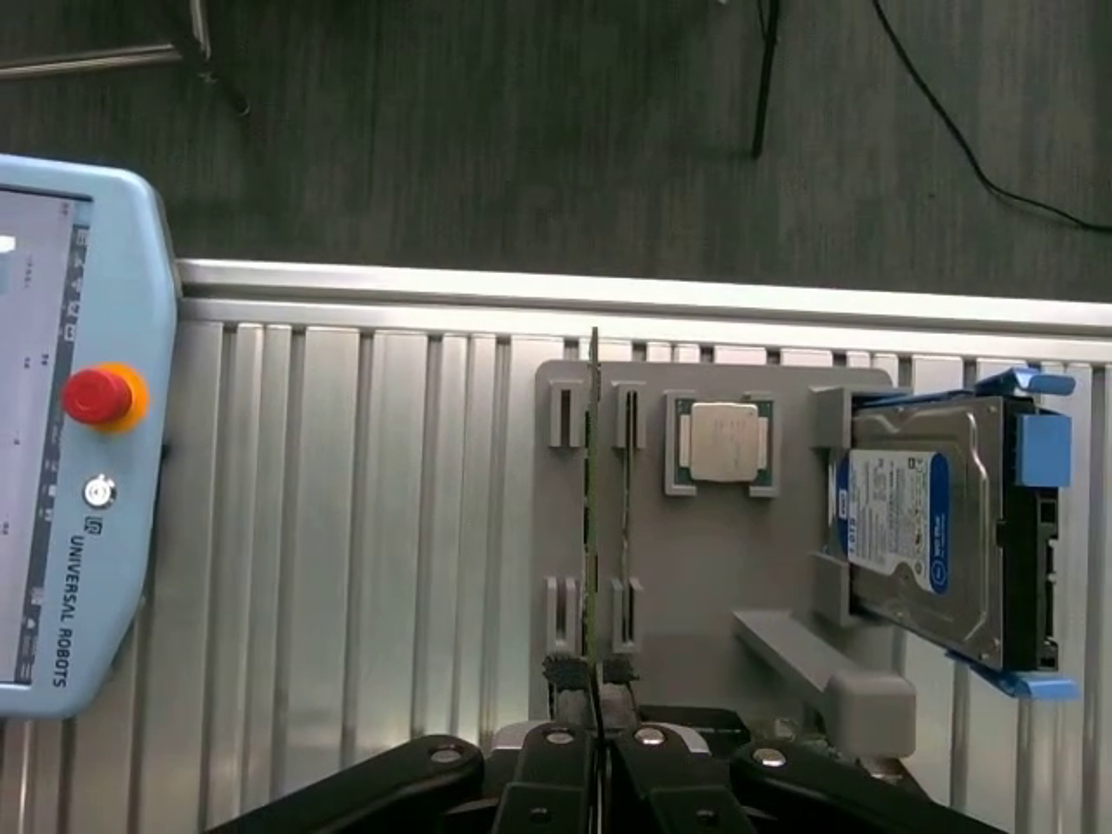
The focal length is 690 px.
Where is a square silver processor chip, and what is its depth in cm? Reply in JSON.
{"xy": [723, 443], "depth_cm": 38.0}
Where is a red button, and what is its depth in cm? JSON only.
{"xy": [94, 395], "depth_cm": 33.9}
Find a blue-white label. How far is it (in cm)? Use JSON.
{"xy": [893, 494], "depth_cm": 31.9}
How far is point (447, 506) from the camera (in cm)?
39.5
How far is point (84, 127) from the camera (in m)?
1.216
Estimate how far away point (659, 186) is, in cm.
125.4
